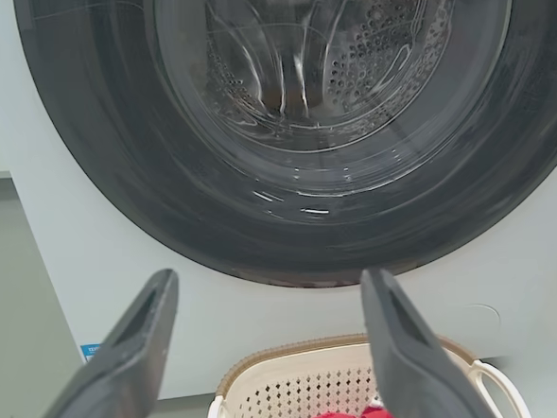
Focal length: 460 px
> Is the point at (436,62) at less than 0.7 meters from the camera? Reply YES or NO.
YES
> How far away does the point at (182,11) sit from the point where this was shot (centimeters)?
42.1 centimeters
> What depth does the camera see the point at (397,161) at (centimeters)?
51.0 centimeters
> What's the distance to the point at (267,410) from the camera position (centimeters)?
52.7 centimeters
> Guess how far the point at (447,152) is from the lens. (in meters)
0.501 meters
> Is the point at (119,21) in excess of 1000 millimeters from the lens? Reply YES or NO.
NO
